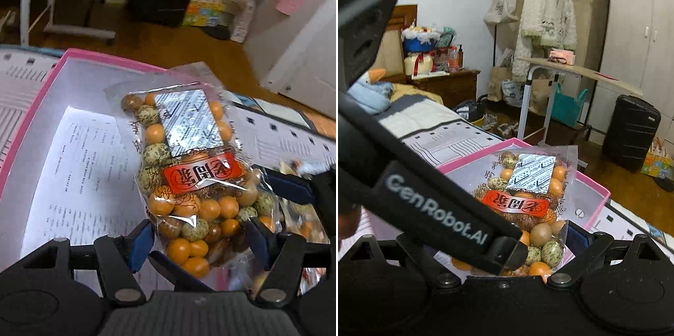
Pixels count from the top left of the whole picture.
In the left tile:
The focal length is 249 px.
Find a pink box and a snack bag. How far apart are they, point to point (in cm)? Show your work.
Pink box: at (29, 120), depth: about 20.3 cm
Snack bag: at (192, 173), depth: about 15.3 cm
Gap across the image: about 17.3 cm
Depth gap = 20.3 - 15.3 = 5.0 cm
Distance = sqrt(gap across the image^2 + depth gap^2) = sqrt(17.3^2 + 5.0^2) = 18.0 cm
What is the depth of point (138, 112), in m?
0.16
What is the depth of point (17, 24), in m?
0.86
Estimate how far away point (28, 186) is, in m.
0.23
